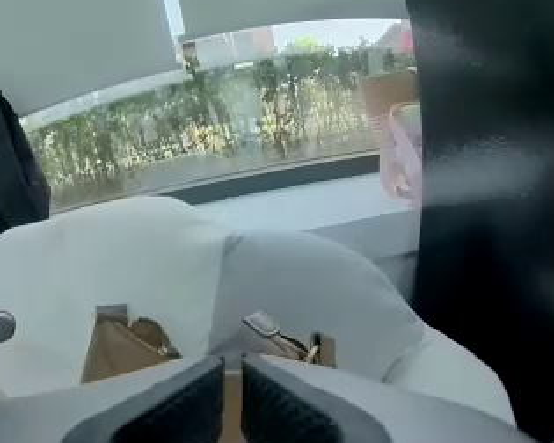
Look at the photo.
Question: Point to any bag.
Answer: (125, 345)

Question: Can you tell how far the spot at pixel (211, 79) is from the camera?
Answer: 66.0 centimeters

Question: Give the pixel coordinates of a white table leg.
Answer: not visible

